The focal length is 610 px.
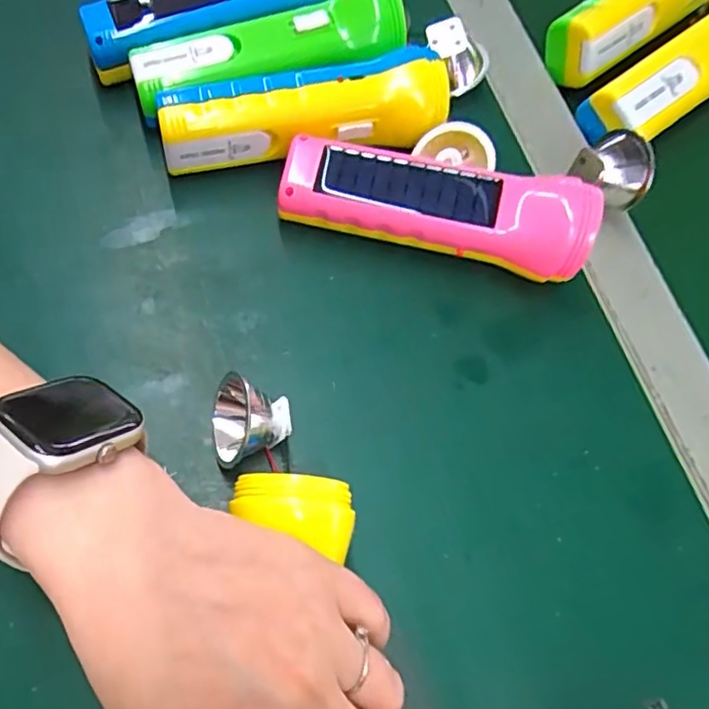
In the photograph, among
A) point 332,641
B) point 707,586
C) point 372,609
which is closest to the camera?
point 332,641

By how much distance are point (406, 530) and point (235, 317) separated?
0.14 metres

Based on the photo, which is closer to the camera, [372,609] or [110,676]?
[110,676]

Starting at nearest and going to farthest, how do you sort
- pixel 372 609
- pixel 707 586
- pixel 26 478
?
1. pixel 26 478
2. pixel 372 609
3. pixel 707 586

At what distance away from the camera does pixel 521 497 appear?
31.4 centimetres

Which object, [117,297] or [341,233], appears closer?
[117,297]

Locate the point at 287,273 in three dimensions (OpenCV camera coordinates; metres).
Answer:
(-0.040, -0.045, 0.338)

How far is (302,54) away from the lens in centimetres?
34.4

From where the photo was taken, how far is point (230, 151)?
33.2cm

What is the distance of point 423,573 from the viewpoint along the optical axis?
0.971 feet

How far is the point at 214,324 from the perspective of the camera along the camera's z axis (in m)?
0.32

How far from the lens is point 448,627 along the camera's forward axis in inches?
11.45

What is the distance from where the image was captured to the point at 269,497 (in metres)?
0.24

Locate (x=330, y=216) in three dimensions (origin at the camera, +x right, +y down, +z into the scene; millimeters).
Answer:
(-15, -72, 325)

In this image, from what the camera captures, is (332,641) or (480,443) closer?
(332,641)

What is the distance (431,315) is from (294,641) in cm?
19.2

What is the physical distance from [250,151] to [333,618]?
24.6cm

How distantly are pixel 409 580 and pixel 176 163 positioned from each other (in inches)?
9.77

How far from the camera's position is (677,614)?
0.995 ft

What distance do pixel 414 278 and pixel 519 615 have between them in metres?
0.17

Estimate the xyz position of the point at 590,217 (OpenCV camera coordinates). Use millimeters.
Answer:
(108, -65, 319)

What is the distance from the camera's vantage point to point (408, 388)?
0.32 meters

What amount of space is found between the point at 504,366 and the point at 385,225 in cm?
9.6
